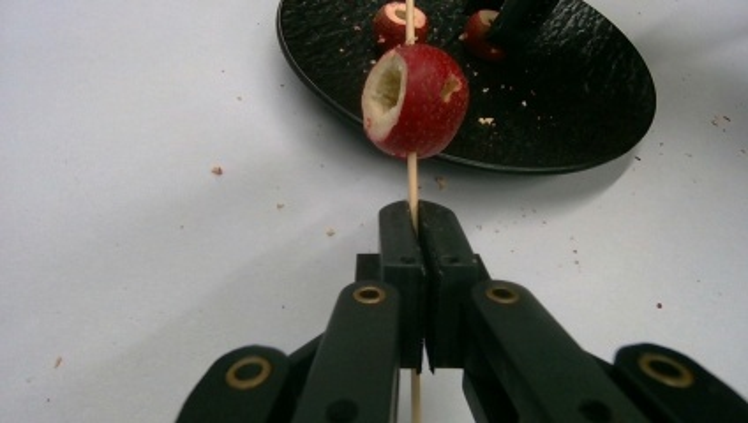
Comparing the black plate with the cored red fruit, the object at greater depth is the black plate.
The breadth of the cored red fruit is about 2.7 centimetres.
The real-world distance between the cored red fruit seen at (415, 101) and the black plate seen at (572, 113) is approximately 14.4 centimetres.
